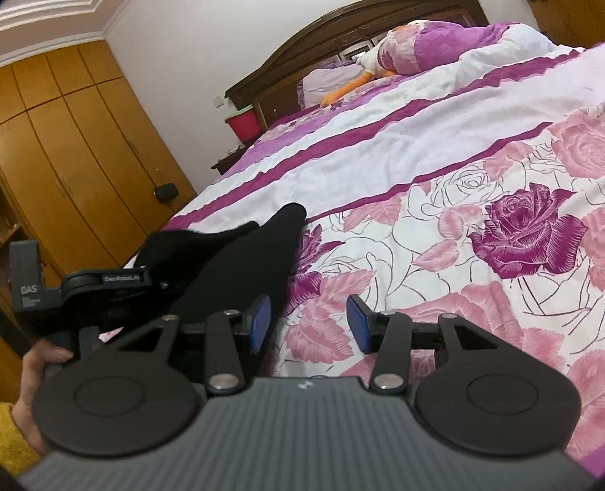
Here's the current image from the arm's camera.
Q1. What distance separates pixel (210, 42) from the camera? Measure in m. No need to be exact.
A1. I'd estimate 1.9 m.

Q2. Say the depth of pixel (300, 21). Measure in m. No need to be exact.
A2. Depth: 1.7 m.

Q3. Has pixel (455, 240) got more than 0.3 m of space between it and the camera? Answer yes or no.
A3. no

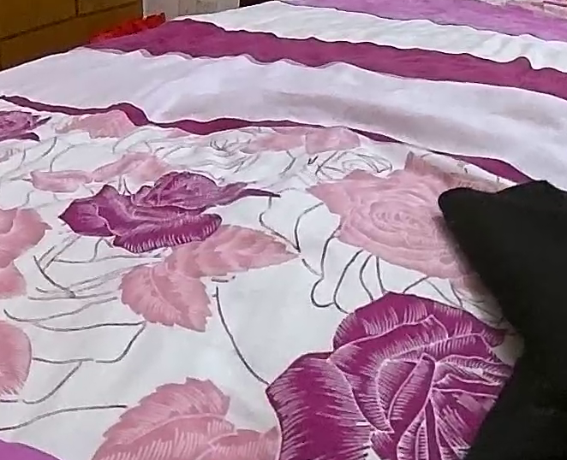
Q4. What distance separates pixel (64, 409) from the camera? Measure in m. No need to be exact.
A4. I'd estimate 0.2 m.

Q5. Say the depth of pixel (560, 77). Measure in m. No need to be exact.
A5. Depth: 0.6 m.

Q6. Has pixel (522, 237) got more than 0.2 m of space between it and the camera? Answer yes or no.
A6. yes

